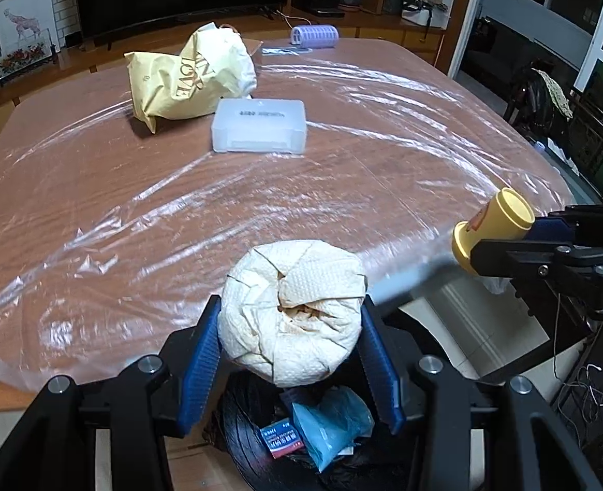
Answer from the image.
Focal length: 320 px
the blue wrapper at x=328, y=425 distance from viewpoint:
35.4 cm
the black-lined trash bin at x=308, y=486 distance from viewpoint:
29.4 cm
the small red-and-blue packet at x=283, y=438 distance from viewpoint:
35.5 cm
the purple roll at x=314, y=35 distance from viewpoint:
42.1 cm
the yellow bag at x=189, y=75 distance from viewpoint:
25.0 cm
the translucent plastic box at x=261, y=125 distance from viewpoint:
24.7 cm
